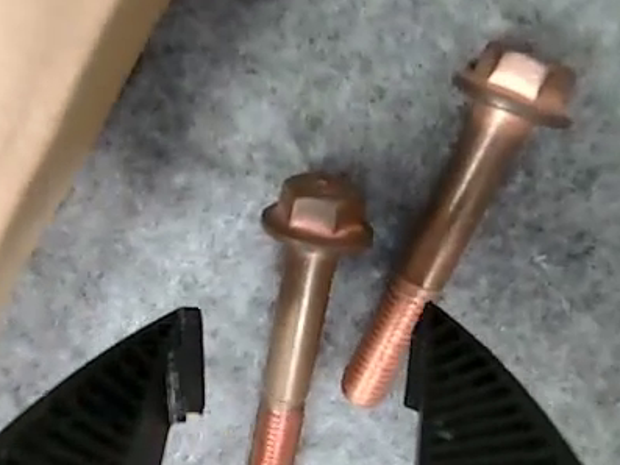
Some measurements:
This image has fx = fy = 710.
Is the spot at (86, 315) less than 91mm from the camera? True or false?
Answer: False
Which sits closer to the camera, the spot at (589, 369) or the spot at (36, 448), in this frame?
Answer: The spot at (36, 448)
What's the range from the camera to the spot at (444, 387)? Roughly is fine.
Answer: About 106mm
Find the distance between the spot at (414, 334) and the camera. Roughly is fine.
Answer: About 122mm
